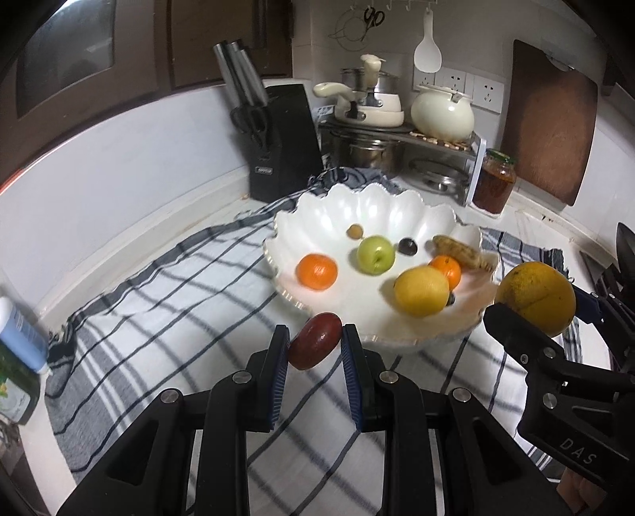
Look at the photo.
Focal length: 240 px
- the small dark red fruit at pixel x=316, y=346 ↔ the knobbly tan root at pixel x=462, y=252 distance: 25.0 cm
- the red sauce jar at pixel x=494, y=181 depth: 40.9 cm
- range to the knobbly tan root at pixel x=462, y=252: 26.8 cm
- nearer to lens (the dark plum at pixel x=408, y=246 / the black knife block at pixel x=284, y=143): the dark plum
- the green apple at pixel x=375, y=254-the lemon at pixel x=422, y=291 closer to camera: the lemon
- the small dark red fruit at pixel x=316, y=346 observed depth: 11.3 cm
